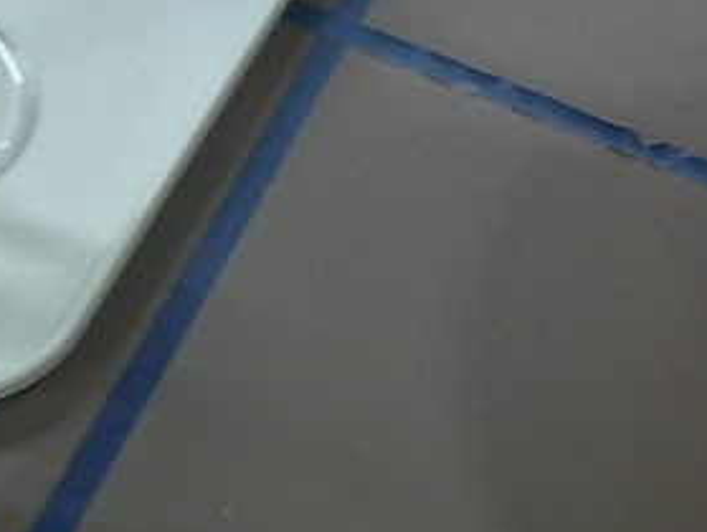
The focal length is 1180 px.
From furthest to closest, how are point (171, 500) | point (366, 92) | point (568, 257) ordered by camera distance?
point (366, 92)
point (568, 257)
point (171, 500)

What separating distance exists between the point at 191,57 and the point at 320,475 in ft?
0.445

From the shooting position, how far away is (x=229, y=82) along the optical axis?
13.70 inches

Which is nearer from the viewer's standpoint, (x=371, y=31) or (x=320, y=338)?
(x=320, y=338)

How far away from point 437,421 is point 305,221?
7.0 cm

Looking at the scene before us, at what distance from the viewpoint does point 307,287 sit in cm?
32.9

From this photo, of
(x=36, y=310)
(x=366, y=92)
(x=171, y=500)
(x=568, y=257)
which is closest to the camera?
(x=171, y=500)

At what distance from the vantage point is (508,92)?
1.204 ft

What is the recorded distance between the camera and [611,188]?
351 millimetres

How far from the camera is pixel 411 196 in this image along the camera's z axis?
0.346 metres

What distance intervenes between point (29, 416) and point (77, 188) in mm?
67

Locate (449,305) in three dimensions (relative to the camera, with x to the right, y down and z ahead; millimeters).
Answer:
(27, 11, 329)

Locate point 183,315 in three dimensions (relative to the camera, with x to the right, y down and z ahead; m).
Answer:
(-0.045, 0.013, 0.323)

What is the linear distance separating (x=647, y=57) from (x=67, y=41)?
7.01 inches

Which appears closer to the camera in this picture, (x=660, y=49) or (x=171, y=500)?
(x=171, y=500)

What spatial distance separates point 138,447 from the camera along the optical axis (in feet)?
0.996

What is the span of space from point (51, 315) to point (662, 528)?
0.553 feet

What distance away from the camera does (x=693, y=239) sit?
0.343 m

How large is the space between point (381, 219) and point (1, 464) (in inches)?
4.75

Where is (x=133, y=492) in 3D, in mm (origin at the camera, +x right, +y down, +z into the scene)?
(-54, 56, 297)

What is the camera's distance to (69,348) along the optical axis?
12.17 inches

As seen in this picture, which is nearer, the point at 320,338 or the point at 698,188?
the point at 320,338

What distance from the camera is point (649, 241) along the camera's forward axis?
13.48 inches
